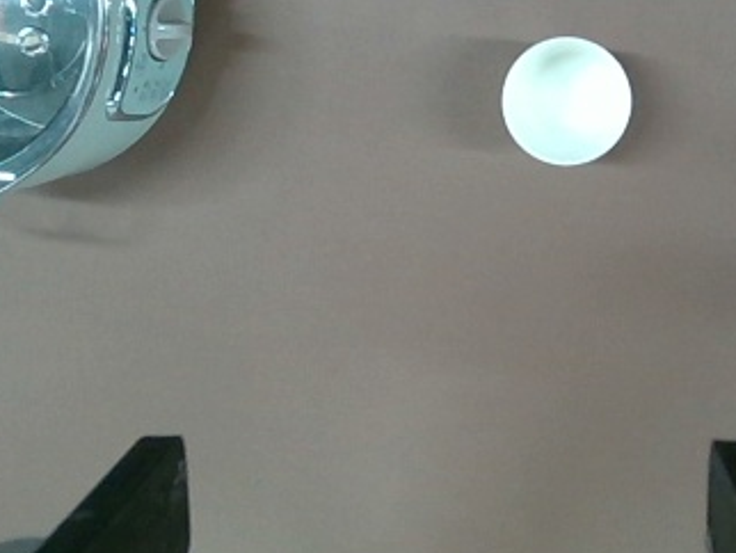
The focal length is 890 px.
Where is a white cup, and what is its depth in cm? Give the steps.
Pixel: (565, 97)
Opposite edges: (504, 101), (632, 101)
Apparent span = 632 − 504 = 128 px
Real span ≈ 7.7 cm
Depth = focal length × real span ÷ apparent span = 890 × 7.7 ÷ 128 = 53.5 cm
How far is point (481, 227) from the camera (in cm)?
63.4
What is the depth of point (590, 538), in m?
0.668
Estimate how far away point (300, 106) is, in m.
0.628
